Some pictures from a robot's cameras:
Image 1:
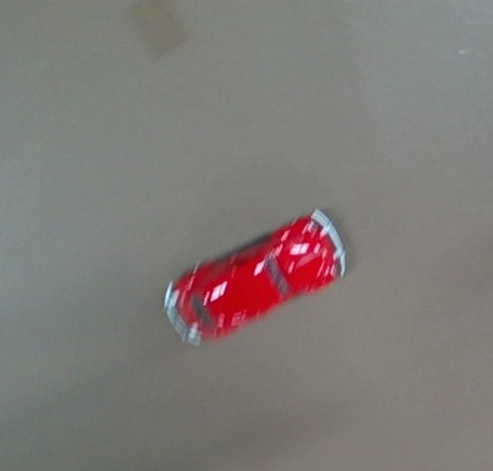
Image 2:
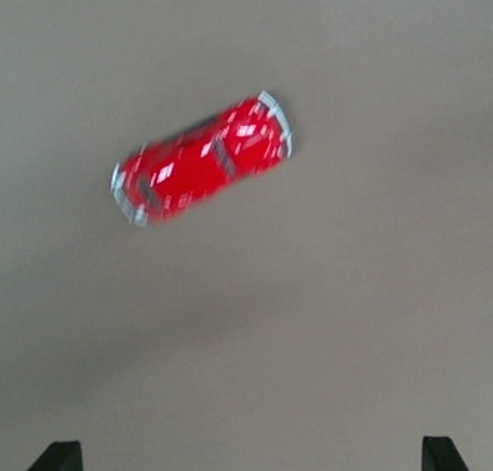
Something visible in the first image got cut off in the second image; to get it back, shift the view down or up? up
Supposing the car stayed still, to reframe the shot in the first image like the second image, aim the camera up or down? down
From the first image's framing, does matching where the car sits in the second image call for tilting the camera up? no
